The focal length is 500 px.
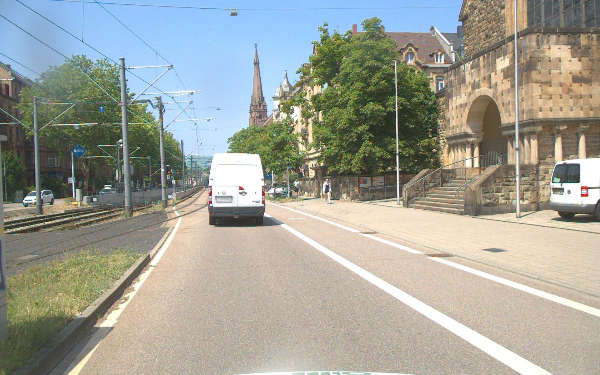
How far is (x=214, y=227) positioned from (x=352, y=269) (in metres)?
8.60

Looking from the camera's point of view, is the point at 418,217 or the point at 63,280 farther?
the point at 418,217

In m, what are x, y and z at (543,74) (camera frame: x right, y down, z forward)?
(9.37, -4.10, 19.80)

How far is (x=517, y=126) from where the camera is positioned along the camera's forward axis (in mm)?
17517

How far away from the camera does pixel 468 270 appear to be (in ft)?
28.8

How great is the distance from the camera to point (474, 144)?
25186 mm

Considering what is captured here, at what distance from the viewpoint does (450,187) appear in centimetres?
2458

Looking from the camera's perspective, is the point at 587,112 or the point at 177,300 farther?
the point at 587,112

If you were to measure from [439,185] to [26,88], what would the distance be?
65.6 meters

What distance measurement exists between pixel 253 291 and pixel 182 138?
60200mm

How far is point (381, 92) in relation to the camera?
34.1 metres

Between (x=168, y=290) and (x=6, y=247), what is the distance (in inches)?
116

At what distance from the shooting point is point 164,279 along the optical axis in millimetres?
8055

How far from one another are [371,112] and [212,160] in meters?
17.1

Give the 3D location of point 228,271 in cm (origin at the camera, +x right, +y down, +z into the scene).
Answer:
(-132, 143, 874)

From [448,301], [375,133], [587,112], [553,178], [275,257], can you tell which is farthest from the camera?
[375,133]

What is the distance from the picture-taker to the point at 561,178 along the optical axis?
16489mm

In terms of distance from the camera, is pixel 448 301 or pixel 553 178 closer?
pixel 448 301

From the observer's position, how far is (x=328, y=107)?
132 ft

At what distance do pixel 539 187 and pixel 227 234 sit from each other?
12643 millimetres

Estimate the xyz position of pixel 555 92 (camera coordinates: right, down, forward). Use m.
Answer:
(9.87, -3.43, 19.88)

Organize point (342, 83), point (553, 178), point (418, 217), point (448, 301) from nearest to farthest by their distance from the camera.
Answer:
point (448, 301), point (553, 178), point (418, 217), point (342, 83)

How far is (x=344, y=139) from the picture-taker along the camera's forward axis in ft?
111
